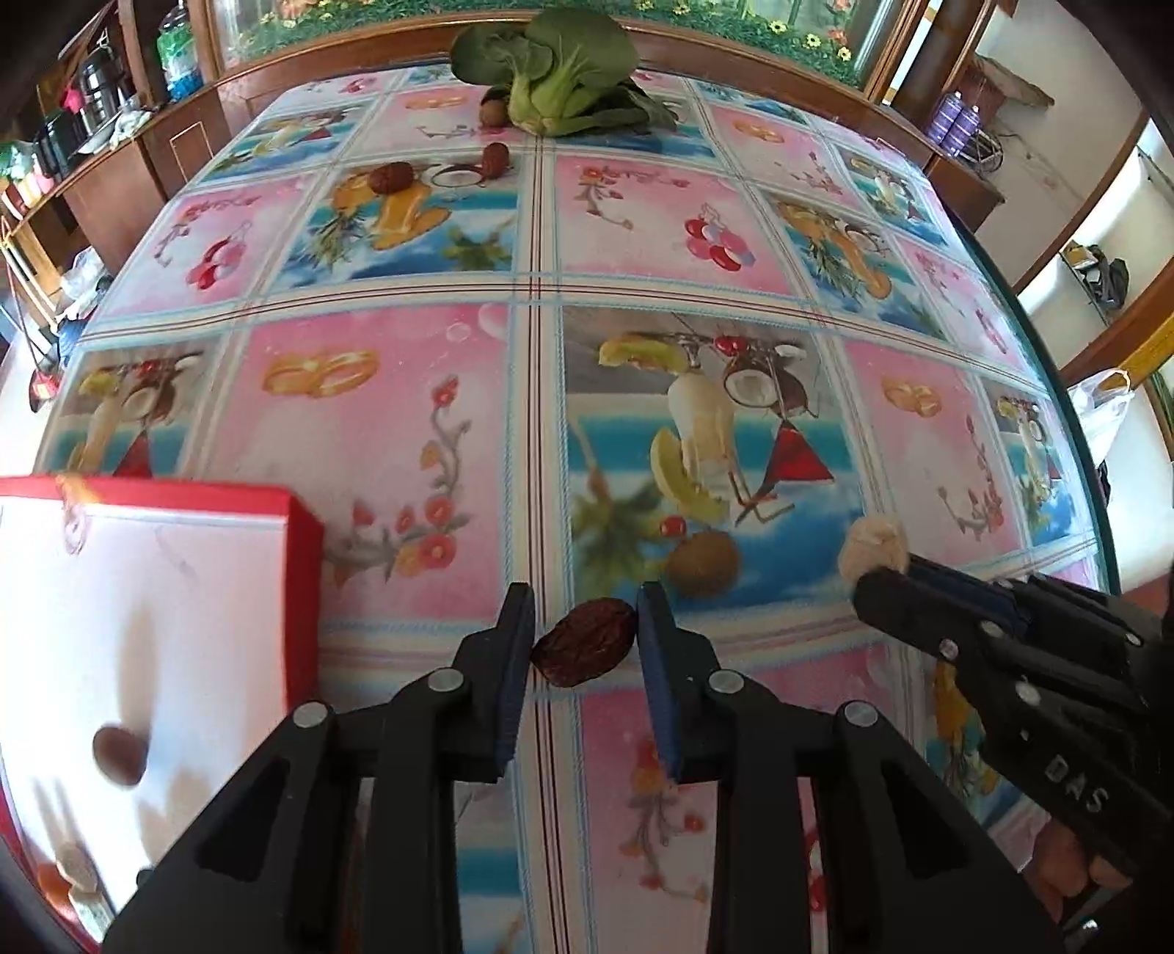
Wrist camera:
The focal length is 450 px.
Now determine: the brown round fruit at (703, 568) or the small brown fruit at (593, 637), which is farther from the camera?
The brown round fruit is further away.
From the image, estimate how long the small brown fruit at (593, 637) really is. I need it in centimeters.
2.9cm, roughly.
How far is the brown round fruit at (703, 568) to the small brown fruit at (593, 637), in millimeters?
It comes to 53mm.
